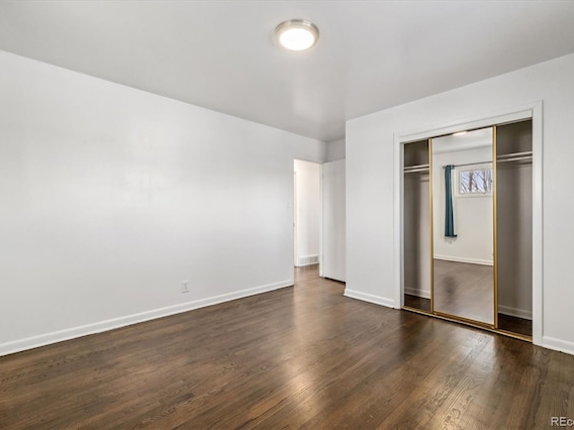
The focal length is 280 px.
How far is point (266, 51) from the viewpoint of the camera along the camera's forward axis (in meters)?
2.43

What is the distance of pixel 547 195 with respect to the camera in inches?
99.7

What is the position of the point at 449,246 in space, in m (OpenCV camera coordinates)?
(1.96, 0.38, 3.35)

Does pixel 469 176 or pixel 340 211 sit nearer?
pixel 469 176

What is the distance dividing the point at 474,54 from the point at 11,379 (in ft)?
15.1

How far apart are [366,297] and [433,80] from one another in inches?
111

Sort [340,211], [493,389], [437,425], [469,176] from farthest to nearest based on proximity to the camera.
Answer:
[340,211]
[469,176]
[493,389]
[437,425]

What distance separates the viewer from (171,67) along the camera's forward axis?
9.01 ft

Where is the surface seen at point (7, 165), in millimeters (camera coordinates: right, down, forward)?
(-2477, -444, 2564)

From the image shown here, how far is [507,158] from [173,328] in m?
4.15

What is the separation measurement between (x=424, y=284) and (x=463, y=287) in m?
0.68

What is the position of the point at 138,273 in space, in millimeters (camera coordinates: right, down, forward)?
(-1694, 668, 3281)

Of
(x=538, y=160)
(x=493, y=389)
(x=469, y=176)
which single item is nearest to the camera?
(x=493, y=389)

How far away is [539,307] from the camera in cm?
257

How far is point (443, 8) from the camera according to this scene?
189cm

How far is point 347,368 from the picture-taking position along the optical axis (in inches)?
88.6

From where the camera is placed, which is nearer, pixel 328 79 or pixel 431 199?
pixel 328 79

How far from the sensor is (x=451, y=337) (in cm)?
279

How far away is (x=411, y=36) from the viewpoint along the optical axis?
86.8 inches

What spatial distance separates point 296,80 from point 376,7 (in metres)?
1.17

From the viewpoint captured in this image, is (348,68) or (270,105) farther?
(270,105)

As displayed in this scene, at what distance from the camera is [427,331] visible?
9.65ft

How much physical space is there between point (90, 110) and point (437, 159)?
12.8 ft
